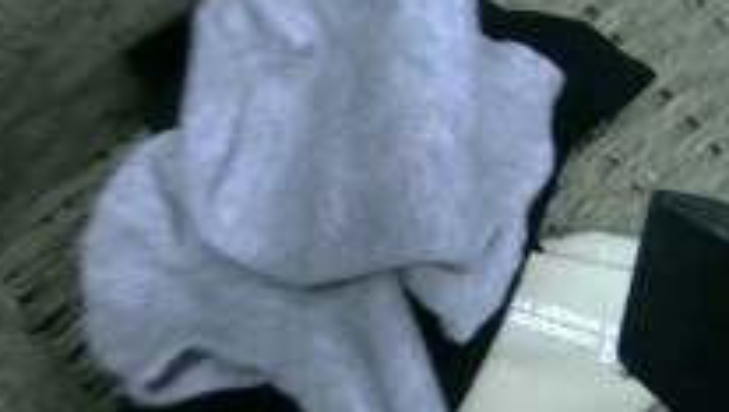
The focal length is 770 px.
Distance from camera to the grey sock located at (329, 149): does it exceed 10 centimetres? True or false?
True.
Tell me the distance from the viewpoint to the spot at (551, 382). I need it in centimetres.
About 21.4 centimetres.
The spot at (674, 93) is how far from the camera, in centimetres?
About 24.0 centimetres.
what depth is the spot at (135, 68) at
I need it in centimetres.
About 21.6 centimetres.
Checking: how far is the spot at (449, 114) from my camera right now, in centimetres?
About 14.4 centimetres.
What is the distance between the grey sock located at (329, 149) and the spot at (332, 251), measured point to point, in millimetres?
About 20 millimetres.
